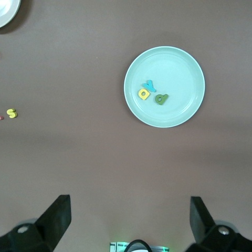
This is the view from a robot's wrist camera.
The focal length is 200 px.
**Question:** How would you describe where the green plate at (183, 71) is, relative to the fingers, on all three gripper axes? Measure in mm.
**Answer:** right 108 mm; up 156 mm; forward 359 mm

